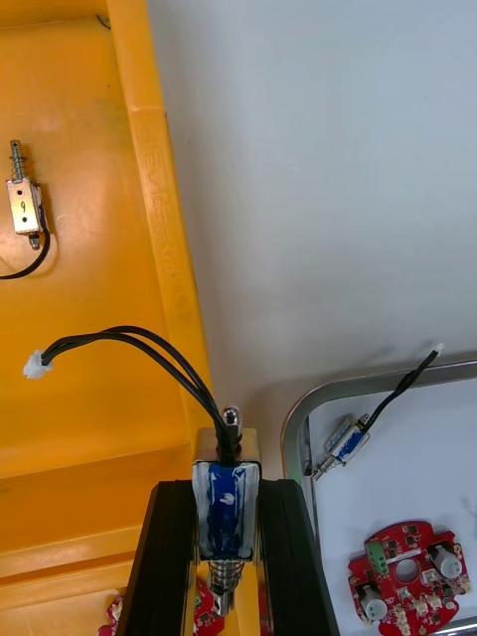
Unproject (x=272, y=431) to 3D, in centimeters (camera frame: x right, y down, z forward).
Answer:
(3.1, 8.7, 27.5)

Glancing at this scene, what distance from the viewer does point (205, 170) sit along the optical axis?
24.1 centimetres

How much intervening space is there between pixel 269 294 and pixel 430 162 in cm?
13.7

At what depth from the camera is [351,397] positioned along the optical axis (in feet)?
0.895

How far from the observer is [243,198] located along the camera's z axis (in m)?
0.246

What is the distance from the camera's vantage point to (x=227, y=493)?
0.094 metres

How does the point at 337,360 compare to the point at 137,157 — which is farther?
the point at 337,360

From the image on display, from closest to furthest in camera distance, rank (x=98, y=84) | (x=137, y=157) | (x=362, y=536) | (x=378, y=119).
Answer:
1. (x=137, y=157)
2. (x=98, y=84)
3. (x=378, y=119)
4. (x=362, y=536)

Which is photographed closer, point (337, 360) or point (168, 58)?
point (168, 58)

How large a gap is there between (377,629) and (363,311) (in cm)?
26.0

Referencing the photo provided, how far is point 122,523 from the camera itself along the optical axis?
8.16 inches

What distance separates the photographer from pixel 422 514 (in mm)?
297

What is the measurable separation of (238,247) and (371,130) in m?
0.112

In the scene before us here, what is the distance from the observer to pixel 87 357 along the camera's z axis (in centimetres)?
25.2

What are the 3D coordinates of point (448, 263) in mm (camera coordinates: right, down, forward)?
(151, -31, 267)

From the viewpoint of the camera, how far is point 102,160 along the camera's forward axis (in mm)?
233

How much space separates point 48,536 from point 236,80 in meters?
0.280

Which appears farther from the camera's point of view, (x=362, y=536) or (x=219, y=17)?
(x=362, y=536)

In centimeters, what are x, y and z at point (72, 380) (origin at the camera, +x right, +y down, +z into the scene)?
(-10.2, 4.7, 25.4)

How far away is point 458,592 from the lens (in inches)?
11.74

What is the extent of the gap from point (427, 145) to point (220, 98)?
0.138 metres

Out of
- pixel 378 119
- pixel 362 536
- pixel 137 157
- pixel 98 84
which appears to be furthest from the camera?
pixel 362 536

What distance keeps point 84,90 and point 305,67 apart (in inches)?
5.23
